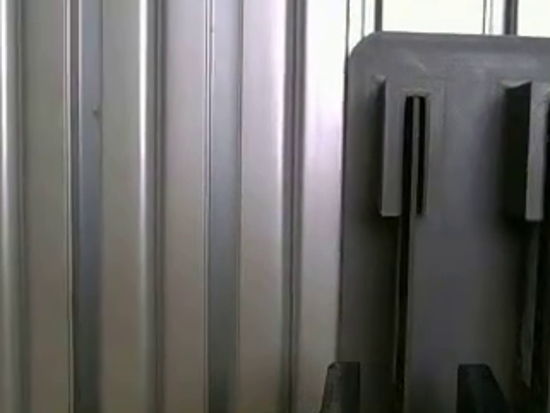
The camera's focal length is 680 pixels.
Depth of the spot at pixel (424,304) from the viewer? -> The spot at pixel (424,304) lies at roughly 19.1 cm from the camera.
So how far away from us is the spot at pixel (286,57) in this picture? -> The spot at pixel (286,57) has a depth from the camera of 19.5 cm.
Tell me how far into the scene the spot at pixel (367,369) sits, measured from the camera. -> Relative to the camera, the spot at pixel (367,369) sits at a depth of 19.5 cm.
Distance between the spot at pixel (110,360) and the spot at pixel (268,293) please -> The spot at pixel (110,360) and the spot at pixel (268,293) sit about 5.1 cm from each other.
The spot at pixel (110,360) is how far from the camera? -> The spot at pixel (110,360) has a depth from the camera of 20.6 cm.
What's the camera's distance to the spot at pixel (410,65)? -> The distance between the lens and the spot at pixel (410,65) is 18.7 cm.
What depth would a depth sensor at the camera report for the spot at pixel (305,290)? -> The estimated depth of the spot at pixel (305,290) from the camera is 19.9 cm.
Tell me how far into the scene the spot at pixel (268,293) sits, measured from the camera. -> The image puts the spot at pixel (268,293) at a depth of 20.0 cm.
